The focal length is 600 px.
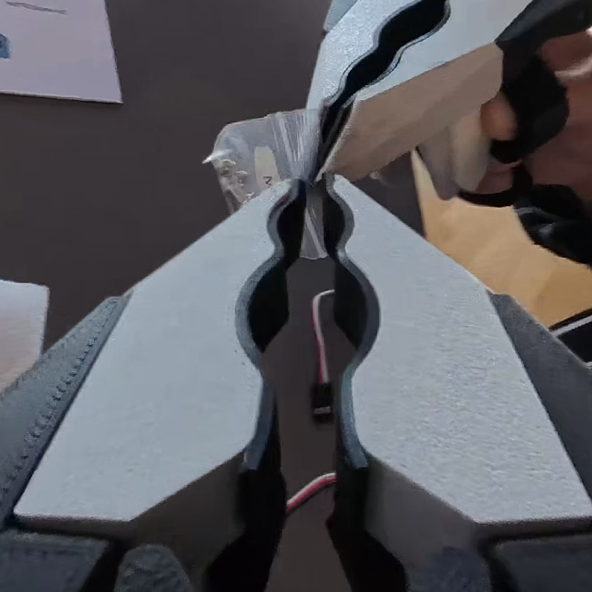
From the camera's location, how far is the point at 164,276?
3.99 inches

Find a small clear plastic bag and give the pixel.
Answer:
(260, 152)

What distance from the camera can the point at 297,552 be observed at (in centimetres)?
21.0

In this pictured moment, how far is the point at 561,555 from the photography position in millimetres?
63

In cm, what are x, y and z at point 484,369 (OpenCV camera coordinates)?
(2.6, 0.9, 8.3)

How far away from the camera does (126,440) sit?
76mm

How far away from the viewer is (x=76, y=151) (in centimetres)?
22.9

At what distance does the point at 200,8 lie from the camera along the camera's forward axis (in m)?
0.29

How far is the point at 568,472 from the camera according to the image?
0.07m

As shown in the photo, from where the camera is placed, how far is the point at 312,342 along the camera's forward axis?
243 millimetres

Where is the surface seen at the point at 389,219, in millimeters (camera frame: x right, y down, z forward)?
(18, -15, 113)
